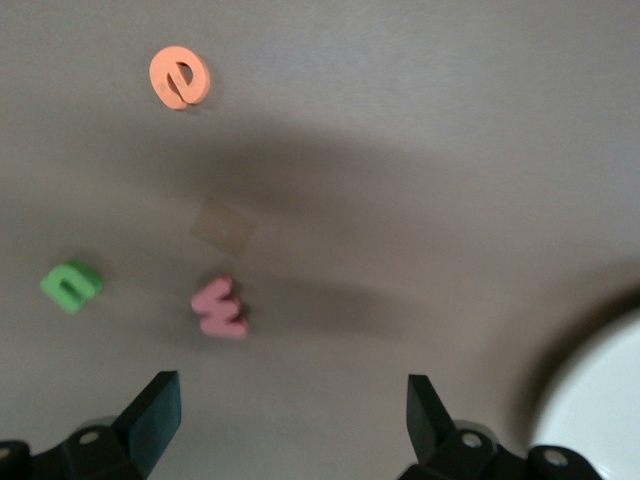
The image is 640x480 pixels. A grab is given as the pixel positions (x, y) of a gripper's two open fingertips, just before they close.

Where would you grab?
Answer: [[48, 305], [102, 258]]

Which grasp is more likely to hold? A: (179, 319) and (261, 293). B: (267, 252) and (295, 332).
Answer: A

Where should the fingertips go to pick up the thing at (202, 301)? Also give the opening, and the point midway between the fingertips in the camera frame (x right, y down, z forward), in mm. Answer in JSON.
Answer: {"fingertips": [[181, 315], [258, 297]], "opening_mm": 46, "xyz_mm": [-58, 37, 218]}

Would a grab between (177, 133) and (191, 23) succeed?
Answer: Yes

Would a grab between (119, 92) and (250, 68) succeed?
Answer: Yes

